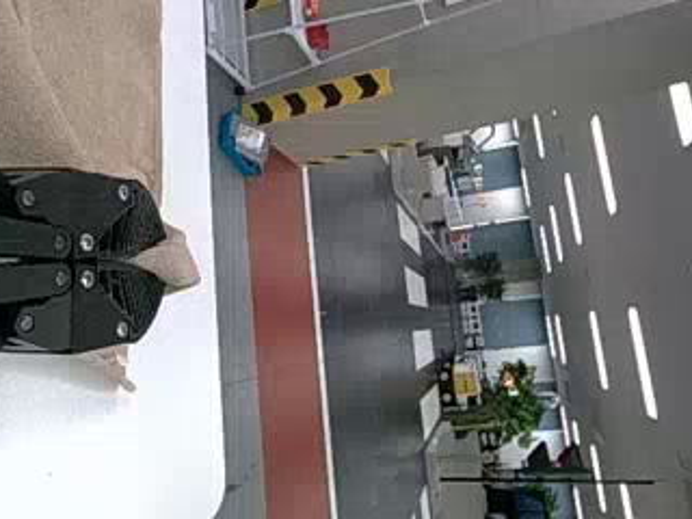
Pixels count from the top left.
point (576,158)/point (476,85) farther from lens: point (576,158)
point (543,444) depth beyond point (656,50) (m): 3.83
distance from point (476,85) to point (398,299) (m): 3.90
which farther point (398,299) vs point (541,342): point (541,342)
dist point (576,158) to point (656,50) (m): 5.76
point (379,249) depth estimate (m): 5.35
